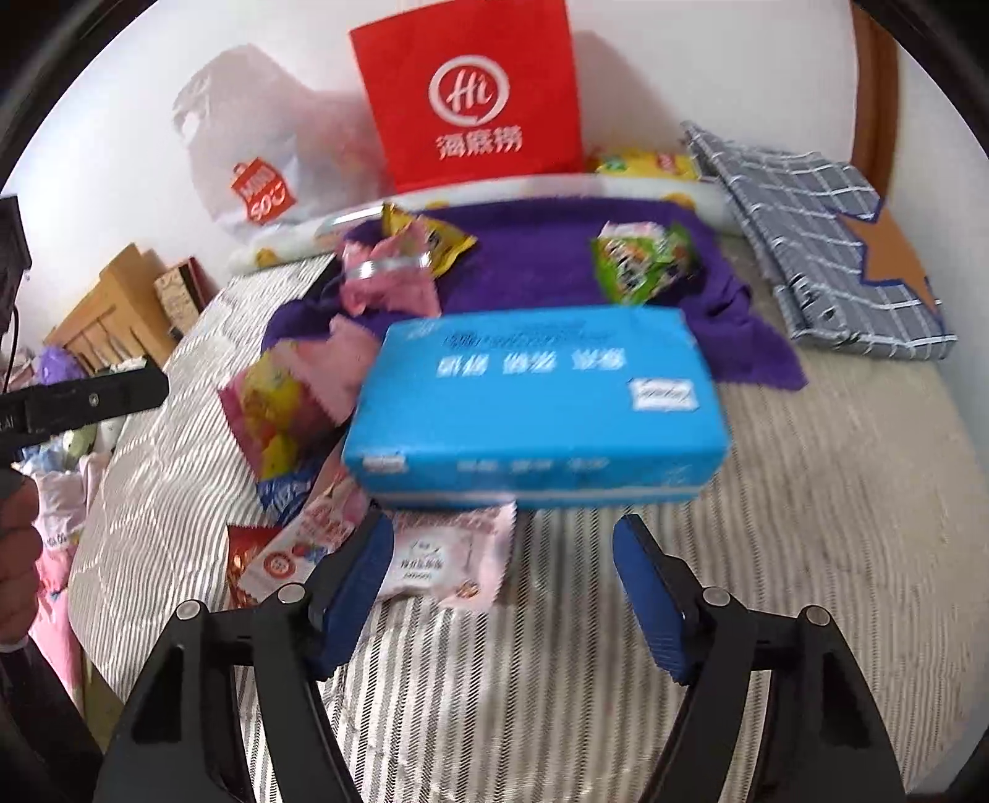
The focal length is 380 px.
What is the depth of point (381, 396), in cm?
16.0
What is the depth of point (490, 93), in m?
0.28
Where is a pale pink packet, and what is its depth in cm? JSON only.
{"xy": [442, 565], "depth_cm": 15.0}
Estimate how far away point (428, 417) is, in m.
0.15
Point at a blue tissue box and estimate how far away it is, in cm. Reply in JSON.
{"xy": [538, 401], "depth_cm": 14.5}
